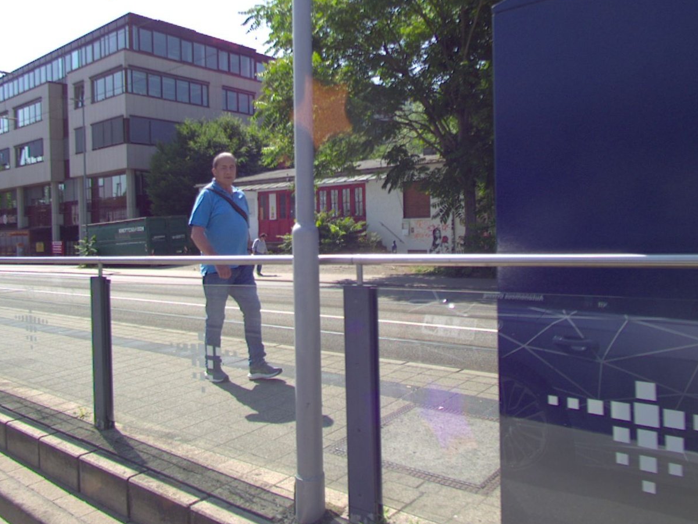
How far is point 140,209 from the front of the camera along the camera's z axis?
4256 cm

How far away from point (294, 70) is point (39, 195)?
57.8 meters

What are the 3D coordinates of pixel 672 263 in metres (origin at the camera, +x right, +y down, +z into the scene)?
(0.94, 0.00, 1.76)

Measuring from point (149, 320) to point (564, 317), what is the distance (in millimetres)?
6382

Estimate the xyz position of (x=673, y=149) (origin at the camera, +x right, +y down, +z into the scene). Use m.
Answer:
(0.93, -0.32, 1.73)

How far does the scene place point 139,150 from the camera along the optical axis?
41031 millimetres

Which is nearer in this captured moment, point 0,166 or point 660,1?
point 660,1

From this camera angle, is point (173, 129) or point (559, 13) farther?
point (173, 129)

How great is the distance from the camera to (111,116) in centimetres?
4118

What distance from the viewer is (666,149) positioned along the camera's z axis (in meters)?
1.73

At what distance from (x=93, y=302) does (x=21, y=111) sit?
48360mm

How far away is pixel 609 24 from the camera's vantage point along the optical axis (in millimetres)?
1805

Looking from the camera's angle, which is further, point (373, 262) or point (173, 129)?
point (173, 129)

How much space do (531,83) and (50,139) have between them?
53721 mm

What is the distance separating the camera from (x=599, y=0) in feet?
5.98

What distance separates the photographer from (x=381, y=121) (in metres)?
18.0

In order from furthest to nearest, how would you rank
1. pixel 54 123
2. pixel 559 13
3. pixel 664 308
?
pixel 54 123 → pixel 664 308 → pixel 559 13

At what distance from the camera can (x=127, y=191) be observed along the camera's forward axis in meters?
41.0

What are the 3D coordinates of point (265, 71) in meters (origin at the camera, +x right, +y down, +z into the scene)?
(-0.31, -0.68, 2.10)

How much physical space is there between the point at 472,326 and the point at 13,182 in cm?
5687

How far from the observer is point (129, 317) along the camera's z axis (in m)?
9.91

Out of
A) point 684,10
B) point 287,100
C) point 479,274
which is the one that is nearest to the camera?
point 684,10

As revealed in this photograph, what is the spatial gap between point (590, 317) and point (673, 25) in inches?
294
